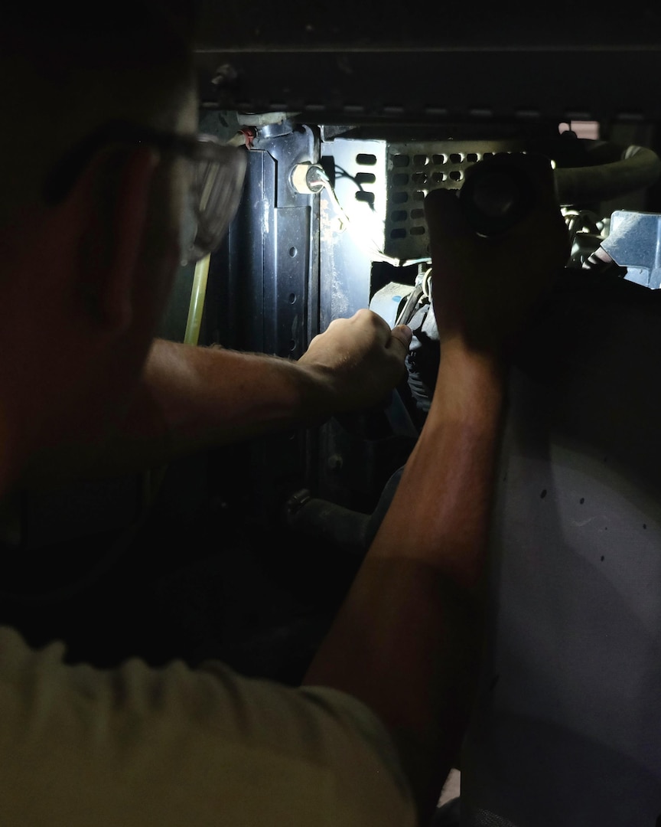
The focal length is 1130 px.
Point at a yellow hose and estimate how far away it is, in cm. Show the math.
Location: (196, 301)
Endpoints: (190, 344), (205, 256)
Apparent size = sqrt((205 - 190)**2 + (344 - 256)**2) = 89 px
Physical size ~ 10.9 cm
Distance = focal length * physical size / apparent size = 1130 * 10.9 / 89 = 138.4 cm
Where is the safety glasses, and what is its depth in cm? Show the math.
Location: (200, 173)
Endpoints: (70, 150), (239, 199)
Apparent size = sqrt((239 - 70)**2 + (199 - 150)**2) = 176 px
Physical size ~ 12.1 cm
Distance = focal length * physical size / apparent size = 1130 * 12.1 / 176 = 77.7 cm
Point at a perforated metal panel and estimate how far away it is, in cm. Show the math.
Location: (400, 187)
Endpoints: (347, 214), (517, 142)
Apparent size = sqrt((517 - 347)**2 + (214 - 142)**2) = 185 px
Physical size ~ 19.1 cm
Distance = focal length * physical size / apparent size = 1130 * 19.1 / 185 = 116.7 cm
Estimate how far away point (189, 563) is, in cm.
166.1
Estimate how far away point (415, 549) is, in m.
0.782
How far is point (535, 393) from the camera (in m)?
0.838
